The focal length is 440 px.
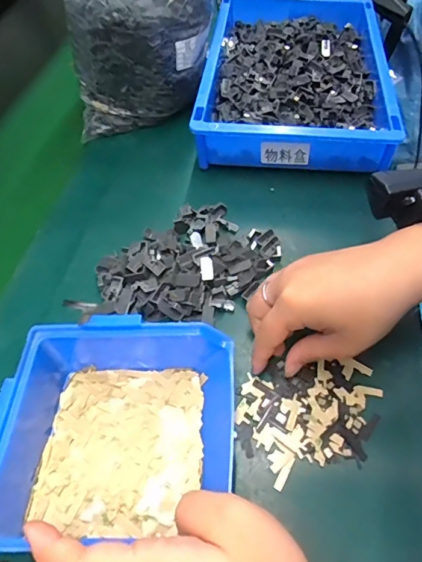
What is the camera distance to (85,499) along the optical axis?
308 mm

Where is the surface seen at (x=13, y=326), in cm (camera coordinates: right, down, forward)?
(-16.4, 3.3, 39.9)

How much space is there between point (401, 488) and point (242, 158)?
1.053 ft

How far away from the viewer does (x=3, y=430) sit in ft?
0.936

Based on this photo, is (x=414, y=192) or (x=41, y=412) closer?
(x=414, y=192)

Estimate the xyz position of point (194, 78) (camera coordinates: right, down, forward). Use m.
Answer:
(-0.019, -0.237, 0.483)

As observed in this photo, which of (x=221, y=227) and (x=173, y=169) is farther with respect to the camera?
(x=173, y=169)

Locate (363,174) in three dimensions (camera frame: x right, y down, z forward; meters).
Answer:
(0.162, -0.114, 0.440)

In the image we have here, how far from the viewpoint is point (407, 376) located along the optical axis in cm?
33.5

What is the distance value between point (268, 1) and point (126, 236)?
1.324ft

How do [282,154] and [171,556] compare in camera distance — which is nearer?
[171,556]

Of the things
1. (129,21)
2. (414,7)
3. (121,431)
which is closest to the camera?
(121,431)

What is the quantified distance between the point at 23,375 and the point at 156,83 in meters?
0.323

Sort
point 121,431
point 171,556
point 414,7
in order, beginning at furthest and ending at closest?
point 414,7 > point 121,431 > point 171,556

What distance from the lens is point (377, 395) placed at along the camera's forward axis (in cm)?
33.3

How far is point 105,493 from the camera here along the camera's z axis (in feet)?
1.009

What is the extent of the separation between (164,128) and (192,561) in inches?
16.97

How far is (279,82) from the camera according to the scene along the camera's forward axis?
477mm

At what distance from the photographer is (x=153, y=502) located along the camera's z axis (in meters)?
0.298

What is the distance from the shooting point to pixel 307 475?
1.014 feet

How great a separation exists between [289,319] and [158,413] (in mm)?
114

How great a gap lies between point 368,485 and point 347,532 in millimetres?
30

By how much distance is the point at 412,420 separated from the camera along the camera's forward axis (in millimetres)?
321
